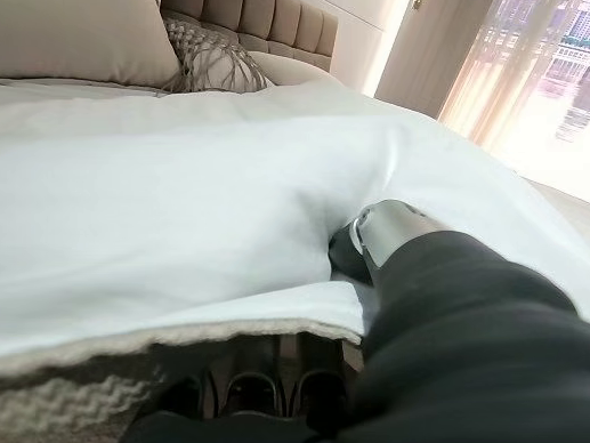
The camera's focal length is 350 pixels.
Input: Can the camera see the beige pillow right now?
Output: yes
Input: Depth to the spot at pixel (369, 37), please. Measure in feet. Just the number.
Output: 7.9
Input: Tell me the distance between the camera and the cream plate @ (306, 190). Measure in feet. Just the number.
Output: not in this picture
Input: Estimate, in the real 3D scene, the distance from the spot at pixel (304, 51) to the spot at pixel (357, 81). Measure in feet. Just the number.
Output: 3.0
